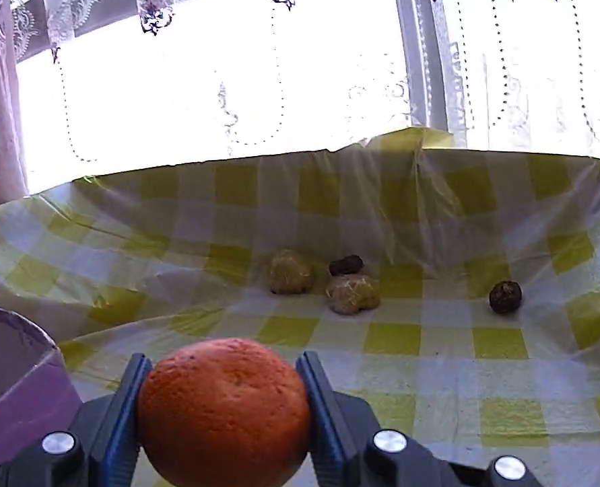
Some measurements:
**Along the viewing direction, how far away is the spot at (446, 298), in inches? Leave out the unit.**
18.6

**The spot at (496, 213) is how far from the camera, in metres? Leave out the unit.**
0.490

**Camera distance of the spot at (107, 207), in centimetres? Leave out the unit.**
56.2

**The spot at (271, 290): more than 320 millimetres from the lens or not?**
Yes

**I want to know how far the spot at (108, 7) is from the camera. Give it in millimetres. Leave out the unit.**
566

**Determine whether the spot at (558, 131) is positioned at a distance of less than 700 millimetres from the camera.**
Yes

